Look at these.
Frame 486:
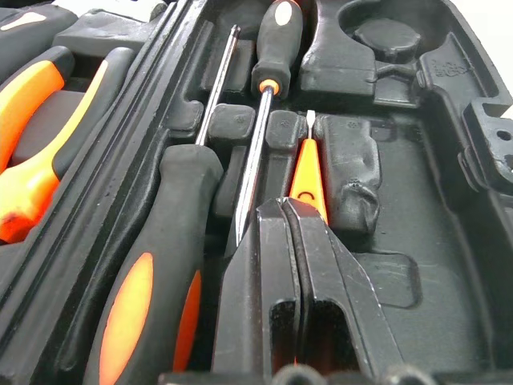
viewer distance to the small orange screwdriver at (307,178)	4 in
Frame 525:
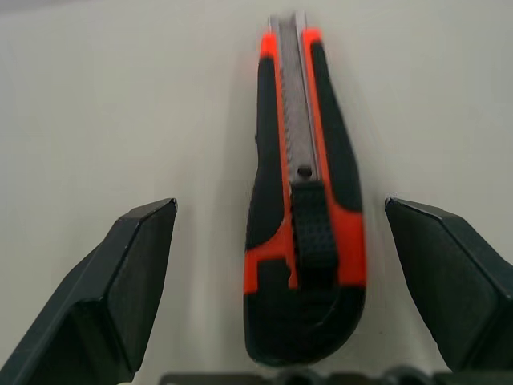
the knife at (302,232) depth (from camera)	4 in
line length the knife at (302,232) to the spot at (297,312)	1 in
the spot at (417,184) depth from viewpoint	5 in
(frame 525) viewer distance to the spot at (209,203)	5 in
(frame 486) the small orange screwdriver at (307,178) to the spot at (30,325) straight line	4 in
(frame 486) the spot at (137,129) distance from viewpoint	5 in
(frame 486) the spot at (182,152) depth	4 in
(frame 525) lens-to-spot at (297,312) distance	3 in
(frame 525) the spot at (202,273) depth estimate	4 in
